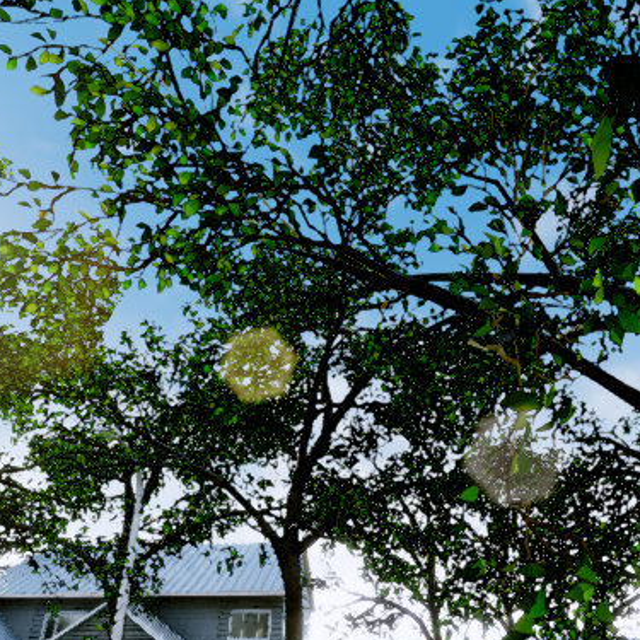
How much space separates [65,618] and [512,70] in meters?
29.7

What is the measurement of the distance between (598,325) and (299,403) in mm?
12179

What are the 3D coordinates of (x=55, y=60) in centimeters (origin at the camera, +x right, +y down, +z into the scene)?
(-187, -181, 450)

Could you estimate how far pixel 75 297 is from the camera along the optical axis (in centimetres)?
468

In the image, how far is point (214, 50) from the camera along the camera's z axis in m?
3.86

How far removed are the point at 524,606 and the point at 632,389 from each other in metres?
3.96

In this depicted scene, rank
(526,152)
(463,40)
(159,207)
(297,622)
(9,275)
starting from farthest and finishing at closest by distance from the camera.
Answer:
(297,622) → (526,152) → (463,40) → (159,207) → (9,275)

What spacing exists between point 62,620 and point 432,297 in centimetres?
2908

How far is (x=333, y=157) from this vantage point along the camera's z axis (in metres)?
12.0

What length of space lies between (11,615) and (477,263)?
3150 cm

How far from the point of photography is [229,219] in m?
3.23

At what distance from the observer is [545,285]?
734 centimetres

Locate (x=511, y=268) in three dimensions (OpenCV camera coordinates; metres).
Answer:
(0.98, -0.24, 2.76)

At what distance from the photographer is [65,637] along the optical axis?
2240 cm

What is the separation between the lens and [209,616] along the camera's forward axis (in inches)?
976

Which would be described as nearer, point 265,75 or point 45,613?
point 265,75

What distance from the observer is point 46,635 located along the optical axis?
25292 millimetres

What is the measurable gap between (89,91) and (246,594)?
2606 cm

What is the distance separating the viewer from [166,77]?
4.52 metres

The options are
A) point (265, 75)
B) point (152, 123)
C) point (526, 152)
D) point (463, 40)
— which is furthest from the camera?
point (265, 75)

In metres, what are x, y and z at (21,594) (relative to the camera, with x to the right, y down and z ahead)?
(-14.27, 13.36, 25.92)

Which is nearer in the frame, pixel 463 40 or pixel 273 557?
pixel 463 40
